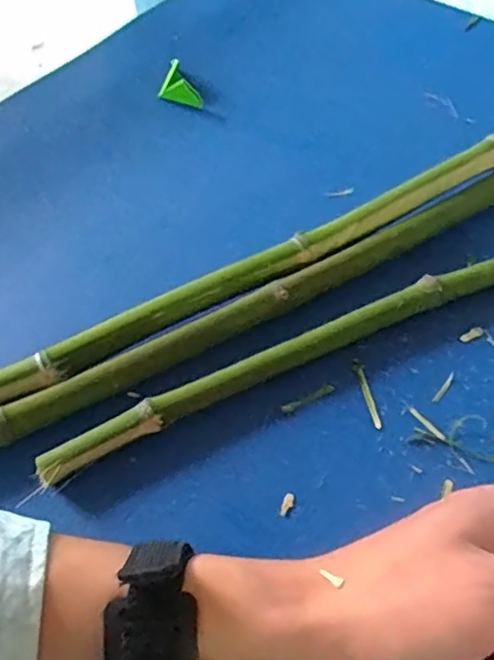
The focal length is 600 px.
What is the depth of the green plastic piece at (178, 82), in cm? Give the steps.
Opposite edges: (159, 90), (203, 104)
Physical size ≈ 3.8 cm
Size in the image = √((203 − 159)² + (104 − 90)²) = 46 px
Depth = focal length × physical size ÷ size in the image = 600 × 3.8 ÷ 46 = 49.6 cm
